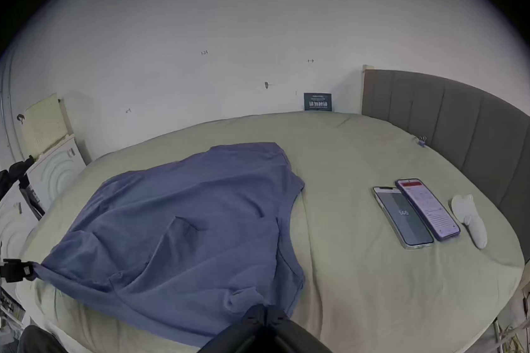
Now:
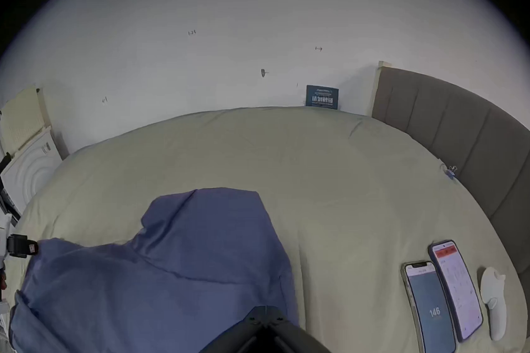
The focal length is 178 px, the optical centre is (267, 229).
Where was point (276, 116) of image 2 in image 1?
[279, 118]
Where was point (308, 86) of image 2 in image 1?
[305, 94]
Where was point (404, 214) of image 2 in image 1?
[374, 165]
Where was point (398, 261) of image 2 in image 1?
[368, 186]
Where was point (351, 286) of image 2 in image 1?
[334, 195]
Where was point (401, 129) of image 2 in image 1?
[384, 120]
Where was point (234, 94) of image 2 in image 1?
[243, 104]
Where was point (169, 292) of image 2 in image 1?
[217, 200]
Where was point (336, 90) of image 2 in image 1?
[329, 95]
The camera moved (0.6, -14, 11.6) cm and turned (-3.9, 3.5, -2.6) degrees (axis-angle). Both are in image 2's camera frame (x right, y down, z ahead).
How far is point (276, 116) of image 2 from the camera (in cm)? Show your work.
In image 1: (279, 118)
Lens distortion: too large to triangulate
Estimated depth ≈ 58.5 cm
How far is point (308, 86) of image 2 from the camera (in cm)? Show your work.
In image 1: (305, 94)
Lens distortion: too large to triangulate
Estimated depth ≈ 71.2 cm
